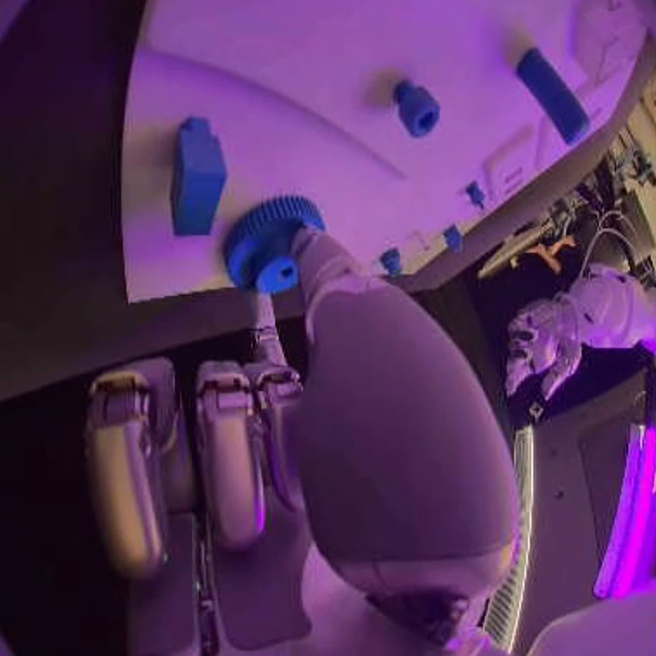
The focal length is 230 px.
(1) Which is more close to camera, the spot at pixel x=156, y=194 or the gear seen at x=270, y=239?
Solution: The spot at pixel x=156, y=194
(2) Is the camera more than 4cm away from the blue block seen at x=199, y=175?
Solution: Yes
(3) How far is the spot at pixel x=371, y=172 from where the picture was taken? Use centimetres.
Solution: About 12.0cm
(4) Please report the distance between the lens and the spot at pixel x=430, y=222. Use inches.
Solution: About 8.8in
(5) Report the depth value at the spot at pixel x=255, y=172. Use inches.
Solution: About 3.5in
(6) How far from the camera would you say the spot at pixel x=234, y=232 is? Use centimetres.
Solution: About 11.6cm
